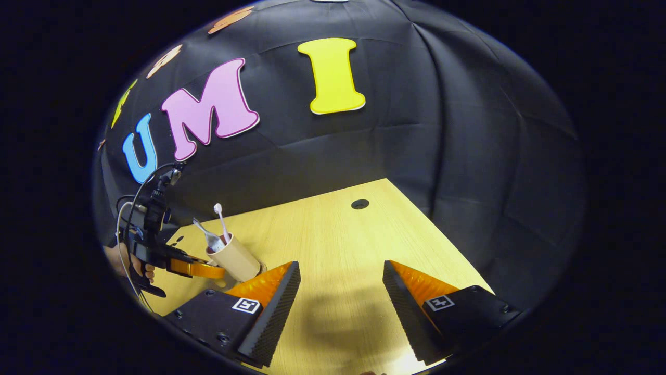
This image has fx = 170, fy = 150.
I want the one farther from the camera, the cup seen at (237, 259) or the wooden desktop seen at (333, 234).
The wooden desktop
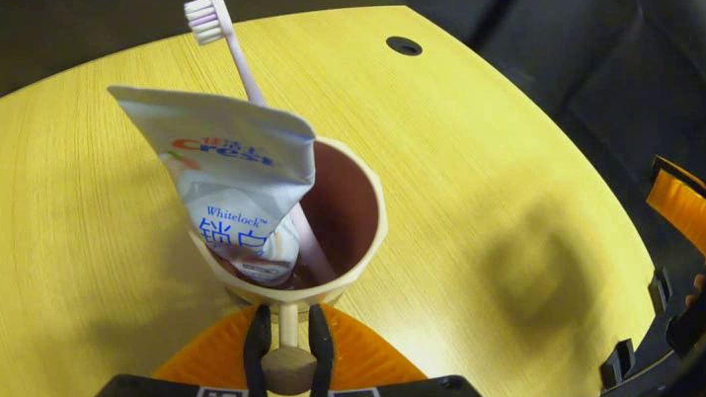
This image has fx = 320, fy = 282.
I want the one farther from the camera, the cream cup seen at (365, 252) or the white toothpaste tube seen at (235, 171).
The cream cup
